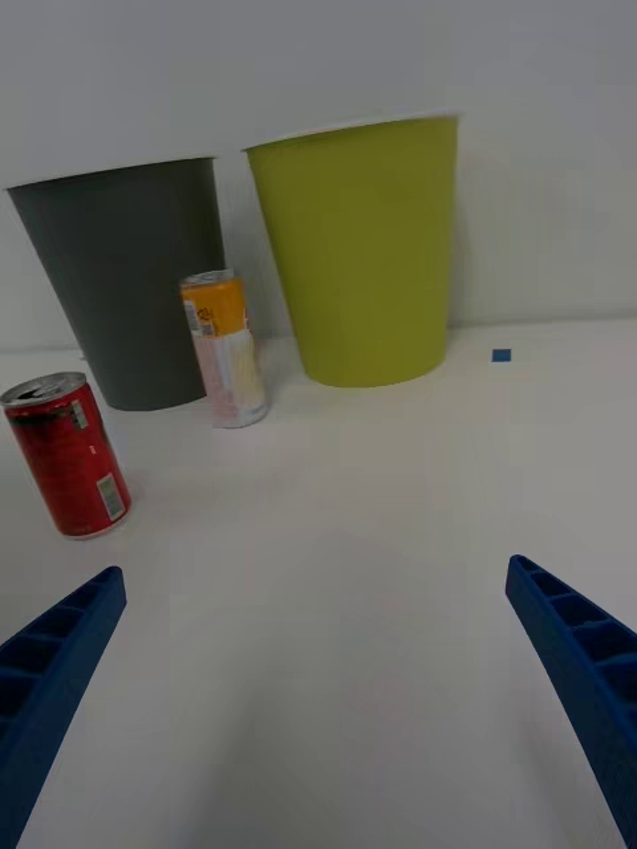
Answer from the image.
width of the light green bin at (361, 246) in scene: 16.2 centimeters
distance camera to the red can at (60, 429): 31.6 centimeters
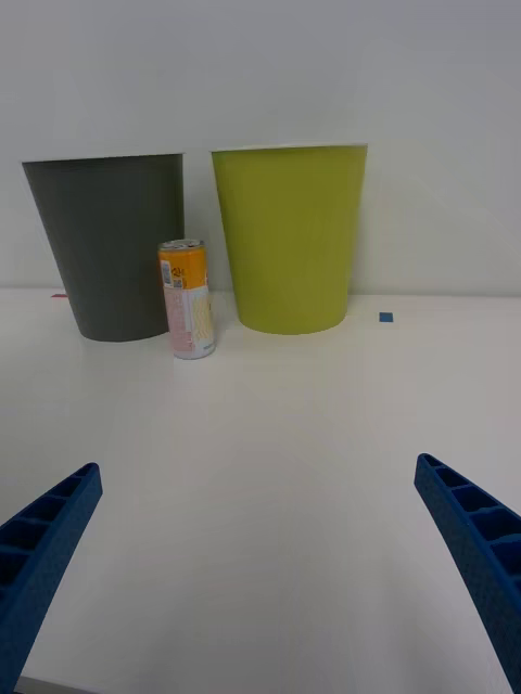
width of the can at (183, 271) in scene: 4.9 centimeters
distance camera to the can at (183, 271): 46.4 centimeters
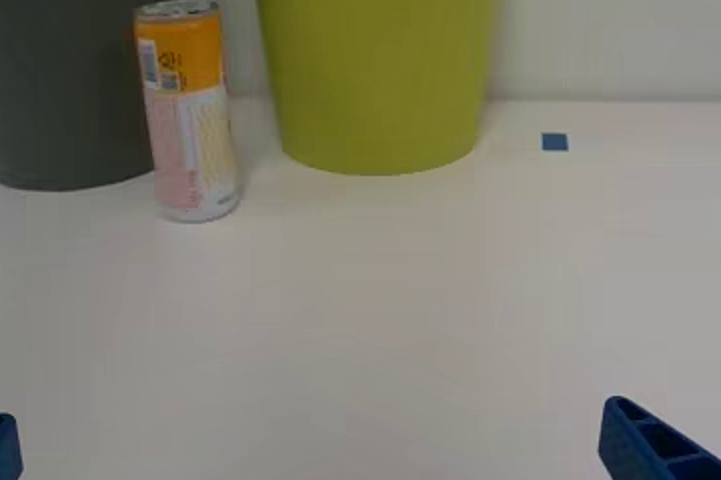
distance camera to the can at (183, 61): 46.1 centimeters
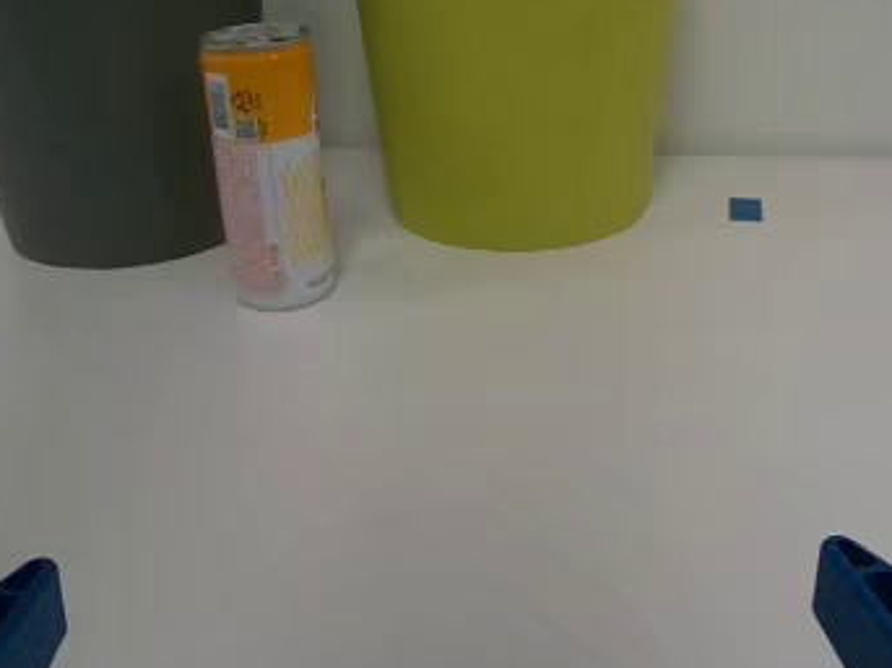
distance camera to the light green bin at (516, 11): 49.8 centimeters
